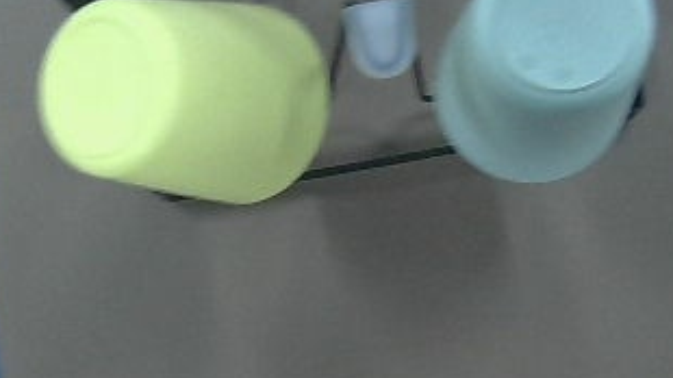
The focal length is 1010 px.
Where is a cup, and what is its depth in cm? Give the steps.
Pixel: (194, 98)
Edges: (171, 191), (195, 1)
Size in the image = sqrt((195 - 171)**2 + (191 - 1)**2) = 192 px
Physical size ~ 6.0 cm
Depth = focal length * physical size / size in the image = 1010 * 6.0 / 192 = 31.6 cm
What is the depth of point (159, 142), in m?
0.294
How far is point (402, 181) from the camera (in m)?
0.459
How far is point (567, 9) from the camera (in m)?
0.271
